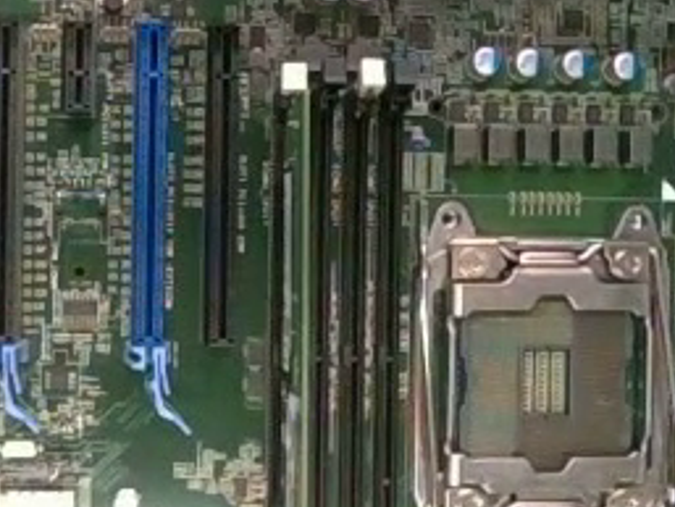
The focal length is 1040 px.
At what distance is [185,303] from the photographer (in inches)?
11.63

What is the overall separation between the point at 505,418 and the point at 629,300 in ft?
0.16

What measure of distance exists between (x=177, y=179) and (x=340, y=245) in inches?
1.99

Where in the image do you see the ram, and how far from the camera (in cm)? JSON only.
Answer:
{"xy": [284, 350], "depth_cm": 29.7}

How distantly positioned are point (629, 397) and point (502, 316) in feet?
0.15

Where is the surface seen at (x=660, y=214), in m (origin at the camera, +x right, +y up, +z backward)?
(0.094, 0.012, -0.323)

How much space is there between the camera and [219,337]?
29.2 centimetres

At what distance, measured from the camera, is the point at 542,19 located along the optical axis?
1.034 feet

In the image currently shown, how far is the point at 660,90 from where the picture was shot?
32.2 cm

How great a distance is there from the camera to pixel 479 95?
1.021 ft

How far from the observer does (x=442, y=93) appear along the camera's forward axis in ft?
1.01

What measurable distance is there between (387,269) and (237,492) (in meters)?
0.08

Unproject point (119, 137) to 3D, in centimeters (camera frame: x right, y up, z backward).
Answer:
(-6.3, 3.3, -29.1)

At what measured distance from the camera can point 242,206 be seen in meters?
0.30

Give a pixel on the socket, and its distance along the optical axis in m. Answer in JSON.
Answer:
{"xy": [539, 371], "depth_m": 0.314}

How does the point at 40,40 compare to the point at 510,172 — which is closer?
the point at 40,40

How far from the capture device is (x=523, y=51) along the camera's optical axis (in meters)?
0.31

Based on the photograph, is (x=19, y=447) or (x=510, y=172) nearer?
(x=19, y=447)
